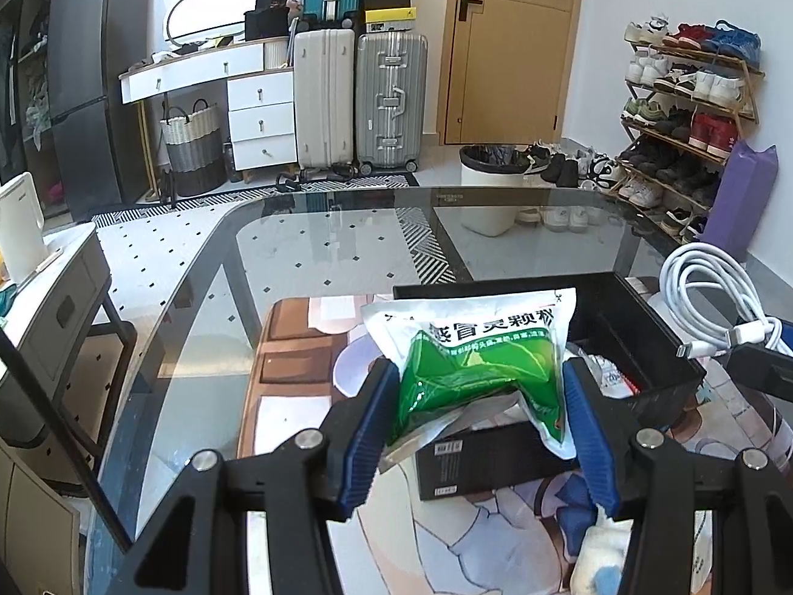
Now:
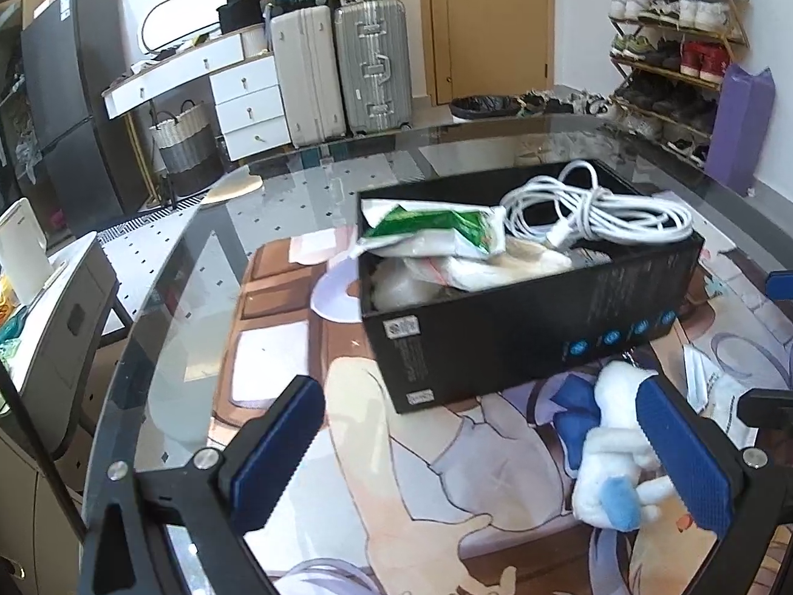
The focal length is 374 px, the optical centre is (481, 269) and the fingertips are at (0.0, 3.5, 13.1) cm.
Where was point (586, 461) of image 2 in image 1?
[584, 552]
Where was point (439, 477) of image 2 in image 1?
[458, 558]
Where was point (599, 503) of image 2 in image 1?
[592, 586]
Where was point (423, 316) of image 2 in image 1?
[468, 439]
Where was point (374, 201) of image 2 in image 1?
[413, 301]
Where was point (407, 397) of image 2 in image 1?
[434, 491]
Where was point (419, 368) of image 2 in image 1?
[452, 473]
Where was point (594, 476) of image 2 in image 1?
[590, 564]
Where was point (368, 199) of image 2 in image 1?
[407, 299]
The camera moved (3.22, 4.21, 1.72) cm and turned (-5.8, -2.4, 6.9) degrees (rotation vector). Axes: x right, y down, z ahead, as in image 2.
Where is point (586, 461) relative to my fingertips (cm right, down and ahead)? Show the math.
Same point in image 1: (584, 552)
Lens distortion: too large to triangulate
Depth by eye ~ 14.4 cm
Right of the camera ~ 4.6 cm
Down from the camera ~ 8.4 cm
From the fingertips = (right, down, depth) - fingertips = (4.6, 8.4, 14.4) - (0.0, 3.5, 13.1) = (4.6, 4.9, 1.3) cm
Between the fingers? no
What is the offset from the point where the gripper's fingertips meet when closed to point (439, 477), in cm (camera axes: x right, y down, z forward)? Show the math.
Same point in image 1: (458, 558)
Lens distortion: too large to triangulate
Depth by eye ~ 15.6 cm
Right of the camera ~ -2.0 cm
Down from the camera ~ 9.8 cm
From the fingertips = (right, down, depth) - fingertips = (-2.0, 9.8, 15.6) - (0.0, 3.5, 13.1) = (-2.0, 6.3, 2.5) cm
Between the fingers? no
